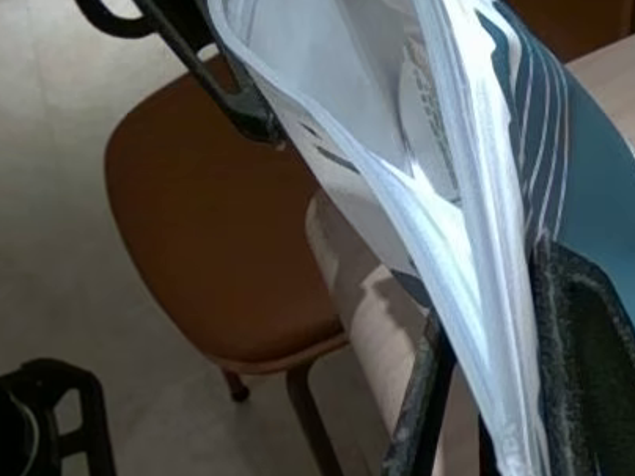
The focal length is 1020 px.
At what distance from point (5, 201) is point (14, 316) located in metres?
0.307

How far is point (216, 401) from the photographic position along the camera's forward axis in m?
1.428

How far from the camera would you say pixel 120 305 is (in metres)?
1.635

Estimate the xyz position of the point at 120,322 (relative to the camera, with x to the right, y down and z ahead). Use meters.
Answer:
(-0.302, 0.133, 1.607)

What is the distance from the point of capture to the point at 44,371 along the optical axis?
0.670 metres

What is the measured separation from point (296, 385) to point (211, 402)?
61.1 centimetres

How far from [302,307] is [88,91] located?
4.536 ft

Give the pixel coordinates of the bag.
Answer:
(367, 35)

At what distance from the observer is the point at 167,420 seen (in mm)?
1438

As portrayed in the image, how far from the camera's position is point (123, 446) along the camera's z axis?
4.701ft

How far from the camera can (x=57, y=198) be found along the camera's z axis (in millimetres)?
1878

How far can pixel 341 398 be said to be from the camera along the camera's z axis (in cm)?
134.3

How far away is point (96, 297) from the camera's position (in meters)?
1.665

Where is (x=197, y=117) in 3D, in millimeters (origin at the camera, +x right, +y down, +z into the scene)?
(-116, -120, 1034)
